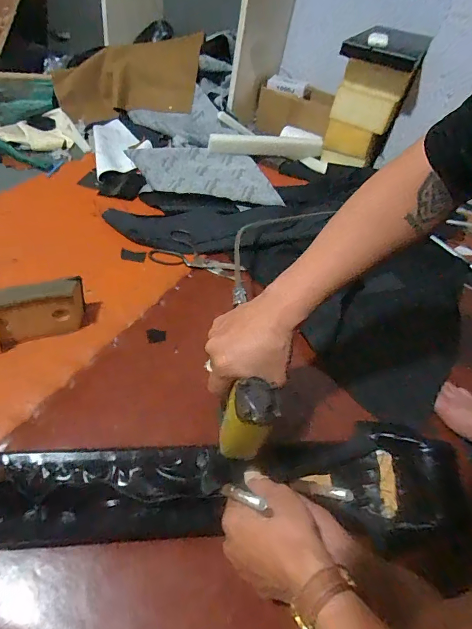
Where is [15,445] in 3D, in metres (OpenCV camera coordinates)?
(-0.291, 0.166, 0.492)

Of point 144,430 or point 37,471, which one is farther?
point 144,430

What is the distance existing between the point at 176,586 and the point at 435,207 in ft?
1.579

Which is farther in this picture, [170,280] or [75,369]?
[170,280]

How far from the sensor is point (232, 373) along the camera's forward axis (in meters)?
0.414

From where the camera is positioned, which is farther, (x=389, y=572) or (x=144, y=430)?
(x=144, y=430)

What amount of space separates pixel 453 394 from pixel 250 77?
3.422 feet

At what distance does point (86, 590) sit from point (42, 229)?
0.603 m

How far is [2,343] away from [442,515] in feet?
2.016

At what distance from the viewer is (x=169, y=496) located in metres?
0.431

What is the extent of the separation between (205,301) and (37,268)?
0.326 metres

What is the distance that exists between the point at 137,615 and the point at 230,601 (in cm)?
9.6

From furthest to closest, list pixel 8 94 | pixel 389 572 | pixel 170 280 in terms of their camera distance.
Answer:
pixel 8 94, pixel 170 280, pixel 389 572

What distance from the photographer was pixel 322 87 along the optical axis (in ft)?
3.861

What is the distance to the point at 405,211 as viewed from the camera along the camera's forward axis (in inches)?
14.90

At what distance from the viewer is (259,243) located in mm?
806

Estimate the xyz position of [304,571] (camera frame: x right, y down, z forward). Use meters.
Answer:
(0.053, 0.204, 0.335)

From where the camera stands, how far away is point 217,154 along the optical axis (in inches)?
39.50

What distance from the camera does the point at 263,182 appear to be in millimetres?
949

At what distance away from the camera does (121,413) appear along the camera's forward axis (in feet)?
1.776

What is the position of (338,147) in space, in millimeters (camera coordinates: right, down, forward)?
(285, -479, 1038)

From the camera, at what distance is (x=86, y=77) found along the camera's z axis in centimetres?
101.5

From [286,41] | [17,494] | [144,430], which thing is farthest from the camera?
[286,41]
